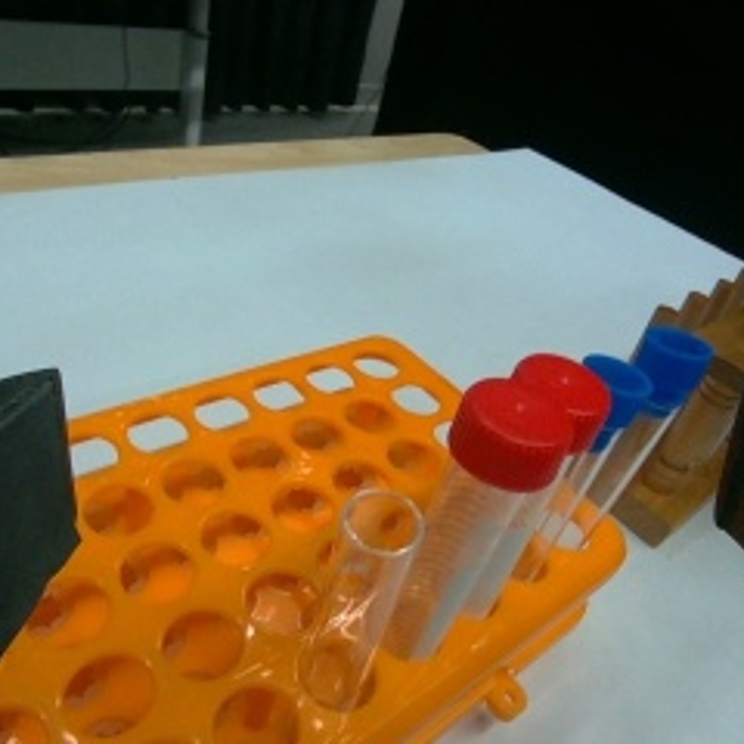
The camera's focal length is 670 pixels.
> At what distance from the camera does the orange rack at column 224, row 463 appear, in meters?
That's 0.199 m.
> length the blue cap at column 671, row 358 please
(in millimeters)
Roughly 22 mm at its longest.
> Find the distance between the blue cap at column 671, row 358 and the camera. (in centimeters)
Maybe 16.0 cm.
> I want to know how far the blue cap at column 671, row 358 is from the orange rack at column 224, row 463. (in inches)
About 4.8 in apart.
